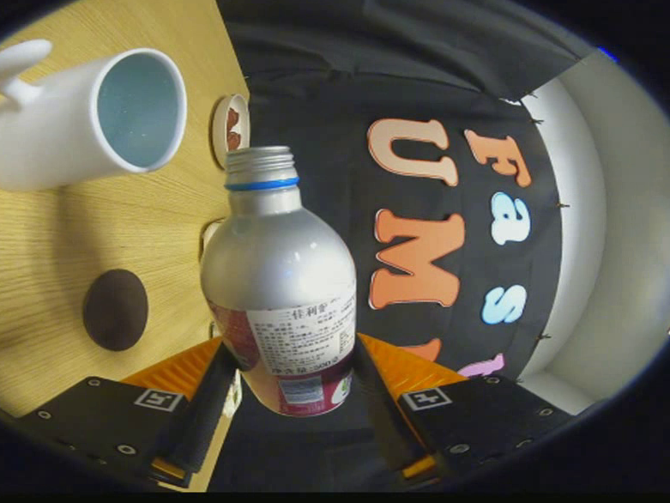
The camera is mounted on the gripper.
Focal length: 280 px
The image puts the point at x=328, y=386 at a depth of 12.6 centimetres.
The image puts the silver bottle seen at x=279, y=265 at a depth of 9.4 centimetres.
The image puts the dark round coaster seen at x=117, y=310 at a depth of 21.6 centimetres.
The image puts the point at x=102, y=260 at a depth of 19.7 centimetres.
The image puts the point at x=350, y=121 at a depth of 76.5 centimetres.
